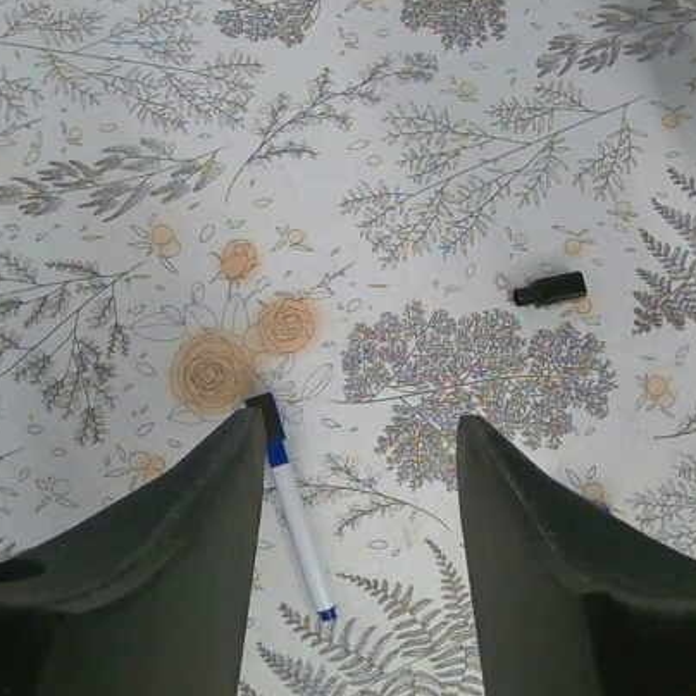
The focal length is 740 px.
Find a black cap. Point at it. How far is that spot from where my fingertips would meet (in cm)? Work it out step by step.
Where the fingertips would meet: pixel (364, 426), depth: about 14.9 cm
Black cap: pixel (548, 288), depth: about 35.2 cm
Forward = object depth - fingertip depth = 35.2 - 14.9 = 20.3 cm
Right of the fingertips: about 8.4 cm
Down from the fingertips: about -4.0 cm
Distance = sqrt(forward^2 + right^2 + down^2) = sqrt(20.3^2 + 8.4^2 + (-4.0)^2) = 22.3 cm
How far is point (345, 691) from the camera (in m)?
0.33
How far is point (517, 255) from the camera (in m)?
0.37
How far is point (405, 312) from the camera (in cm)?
35.7
